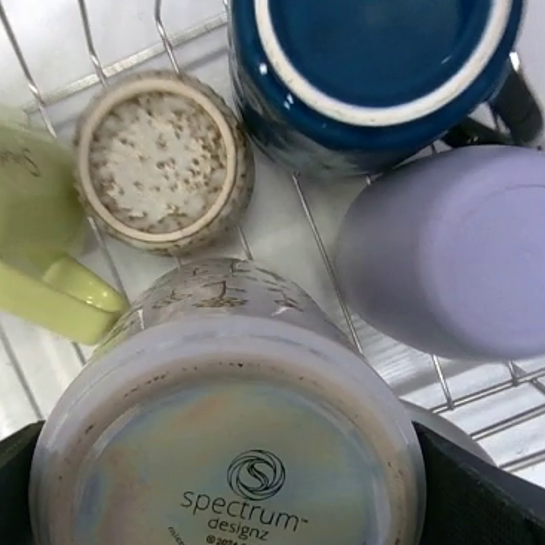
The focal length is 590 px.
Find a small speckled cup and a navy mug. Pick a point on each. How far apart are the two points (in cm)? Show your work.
Small speckled cup: at (165, 158), depth: about 21.3 cm
Navy mug: at (357, 72), depth: about 16.0 cm
Gap across the image: about 5.9 cm
Depth gap = 21.3 - 16.0 = 5.3 cm
Straight-line distance = sqrt(gap across the image^2 + depth gap^2) = sqrt(5.9^2 + 5.3^2) = 7.9 cm
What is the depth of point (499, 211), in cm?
14.4
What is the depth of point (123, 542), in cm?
11.1
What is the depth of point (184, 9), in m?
0.263
